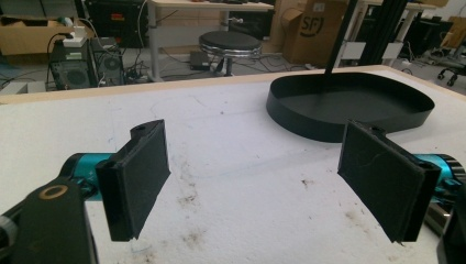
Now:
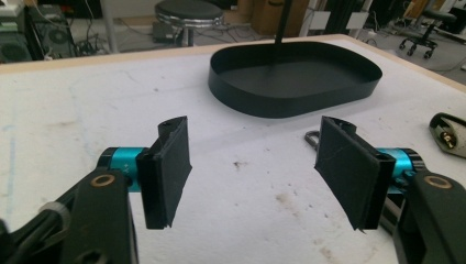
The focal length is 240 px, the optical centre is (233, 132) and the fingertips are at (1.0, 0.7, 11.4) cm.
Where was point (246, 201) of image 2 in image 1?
[318, 216]
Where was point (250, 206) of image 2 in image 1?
[322, 220]
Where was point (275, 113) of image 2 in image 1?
[331, 138]
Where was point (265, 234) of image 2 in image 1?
[340, 246]
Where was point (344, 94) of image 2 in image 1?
[396, 122]
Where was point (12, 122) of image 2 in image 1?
[113, 135]
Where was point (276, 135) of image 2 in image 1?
[335, 158]
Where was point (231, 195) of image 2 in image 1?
[304, 209]
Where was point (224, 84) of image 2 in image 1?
[284, 108]
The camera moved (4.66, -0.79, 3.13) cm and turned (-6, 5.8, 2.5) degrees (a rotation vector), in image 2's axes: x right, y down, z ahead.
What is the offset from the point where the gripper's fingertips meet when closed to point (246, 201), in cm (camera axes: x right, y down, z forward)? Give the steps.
Same point in image 1: (318, 216)
Lens distortion: small
Without the rotation = (318, 216) rotated by (6, -5.8, -2.5) degrees = (292, 184)
Disparity in x = 292 - 246 = 46 px
Pixels from centre = 292 - 233 = 59 px
Depth = (focal length * move right - pixels from centre * move ahead) / disparity = (240 * 4.66 - 59 * 3.13) / 46 = (1118.4 - 184.67) / 46 = 933.73 / 46 = 20.3 cm
Right of the camera = (x - centre x) * depth / focal length = (246 - 233) * 20.3 / 240 = 1.1 cm
Down from the camera = (y - centre y) * depth / focal length = (201 - 132) * 20.3 / 240 = 5.8 cm
From the fingertips = (right, down, depth) - fingertips = (1.1, 5.8, 20.3) - (1.0, 0.7, 11.4) = (0.1, 5.1, 8.9) cm
Between the fingers? no
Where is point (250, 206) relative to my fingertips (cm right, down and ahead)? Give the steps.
Same point in image 1: (322, 220)
Lens distortion: small
Without the rotation = (322, 220) rotated by (6, -5.8, -2.5) degrees = (296, 187)
Disparity in x = 296 - 250 = 46 px
Pixels from centre = 296 - 233 = 63 px
Depth = (focal length * move right - pixels from centre * move ahead) / disparity = (240 * 4.66 - 63 * 3.13) / 46 = (1118.4 - 197.19) / 46 = 921.21 / 46 = 20.0 cm
Right of the camera = (x - centre x) * depth / focal length = (250 - 233) * 20.0 / 240 = 1.4 cm
Down from the camera = (y - centre y) * depth / focal length = (206 - 132) * 20.0 / 240 = 6.2 cm
From the fingertips = (right, down, depth) - fingertips = (1.4, 6.2, 20.0) - (1.0, 0.7, 11.4) = (0.4, 5.5, 8.6) cm
Between the fingers? no
